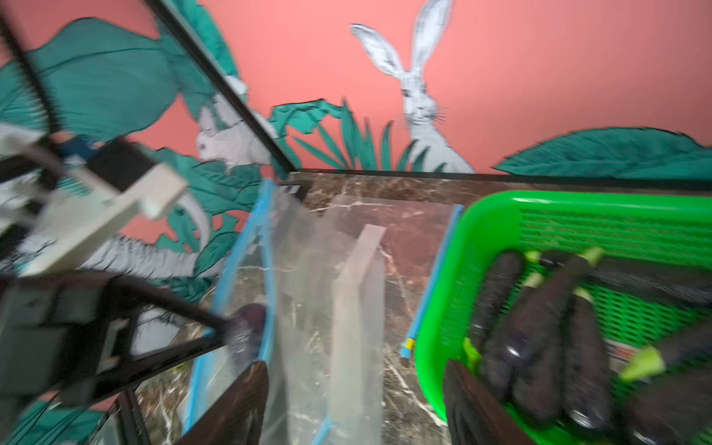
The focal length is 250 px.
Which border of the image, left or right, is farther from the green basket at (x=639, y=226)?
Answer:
left
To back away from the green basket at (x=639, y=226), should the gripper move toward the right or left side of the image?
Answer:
left
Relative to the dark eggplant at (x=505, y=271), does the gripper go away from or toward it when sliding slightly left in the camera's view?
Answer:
away from
